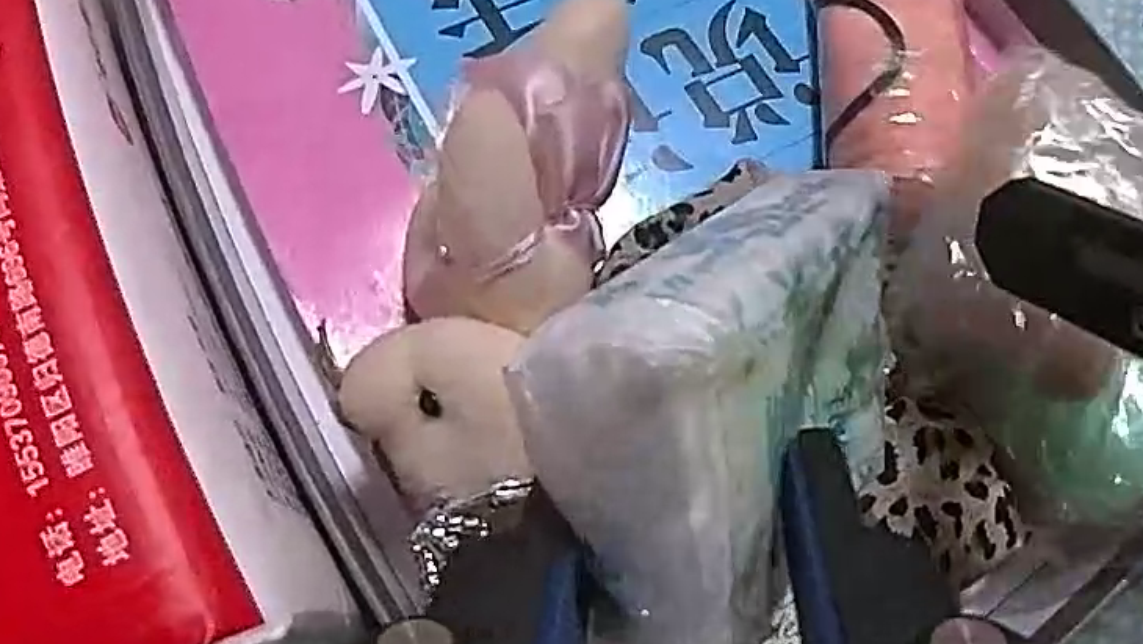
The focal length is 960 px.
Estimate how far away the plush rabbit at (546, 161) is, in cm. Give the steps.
True span ≈ 3.3 cm
Edges: (442, 138), (618, 178)
Span in the image = √((618 − 442)² + (178 − 138)²) = 180 px
Distance from the camera = focal length × true span ÷ span in the image = 960 × 3.3 ÷ 180 = 17.6 cm
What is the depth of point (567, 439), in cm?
9.1
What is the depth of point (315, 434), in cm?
18.3
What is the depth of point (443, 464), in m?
0.149
